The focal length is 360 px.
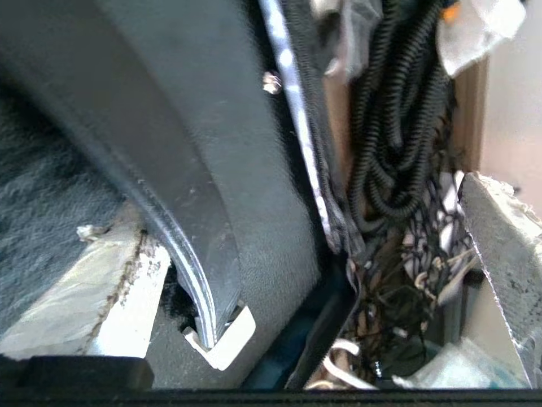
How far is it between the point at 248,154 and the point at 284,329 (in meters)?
0.24

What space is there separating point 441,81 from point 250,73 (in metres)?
0.28

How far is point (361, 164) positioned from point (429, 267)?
1.048ft

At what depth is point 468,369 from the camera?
1.720ft

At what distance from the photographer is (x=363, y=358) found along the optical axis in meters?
0.65

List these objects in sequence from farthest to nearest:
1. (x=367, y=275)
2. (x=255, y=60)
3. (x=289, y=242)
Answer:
(x=367, y=275), (x=289, y=242), (x=255, y=60)

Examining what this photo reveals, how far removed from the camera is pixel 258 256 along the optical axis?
0.39 meters

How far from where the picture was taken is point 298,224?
430 millimetres

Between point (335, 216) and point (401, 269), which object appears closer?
point (335, 216)

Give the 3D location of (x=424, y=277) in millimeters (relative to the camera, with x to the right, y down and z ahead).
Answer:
(289, 139, 673)

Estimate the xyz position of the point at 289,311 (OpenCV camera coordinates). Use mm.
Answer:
(24, 138, 467)

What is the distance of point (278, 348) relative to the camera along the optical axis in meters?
0.46

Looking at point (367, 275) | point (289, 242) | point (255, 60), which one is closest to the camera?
point (255, 60)

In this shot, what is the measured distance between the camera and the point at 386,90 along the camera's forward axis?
425 millimetres

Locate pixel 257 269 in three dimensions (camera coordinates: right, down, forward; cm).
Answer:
(-1.5, 7.1, 39.4)

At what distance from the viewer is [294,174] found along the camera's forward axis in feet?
1.30

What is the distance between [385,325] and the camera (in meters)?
0.68

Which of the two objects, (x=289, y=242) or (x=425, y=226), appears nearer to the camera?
(x=289, y=242)

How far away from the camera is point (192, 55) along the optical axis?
27.2cm

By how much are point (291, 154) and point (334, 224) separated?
0.428ft

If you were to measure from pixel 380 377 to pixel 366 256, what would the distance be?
225 mm

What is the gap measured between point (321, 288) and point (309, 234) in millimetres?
96
